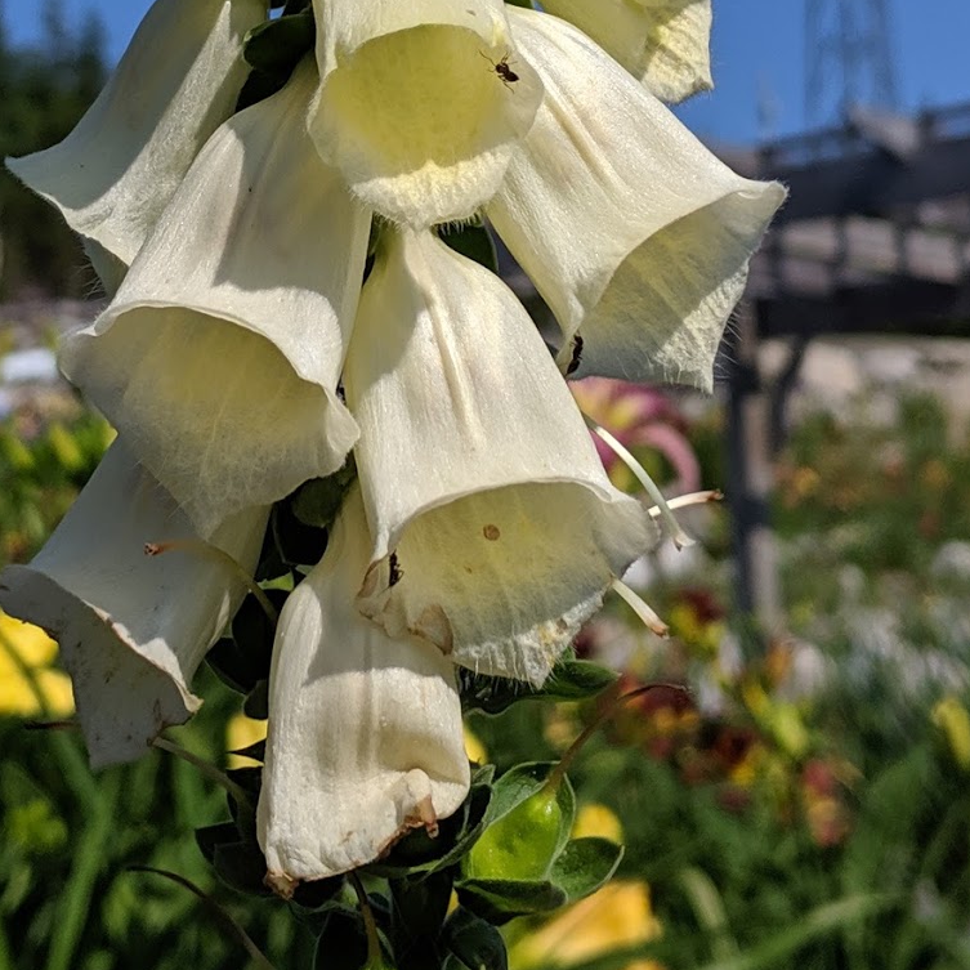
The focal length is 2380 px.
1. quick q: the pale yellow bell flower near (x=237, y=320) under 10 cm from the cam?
nope
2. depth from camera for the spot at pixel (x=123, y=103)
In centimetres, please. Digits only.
27.7
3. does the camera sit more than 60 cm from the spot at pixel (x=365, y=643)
nope
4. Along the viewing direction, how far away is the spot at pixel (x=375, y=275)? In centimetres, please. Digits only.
26.3
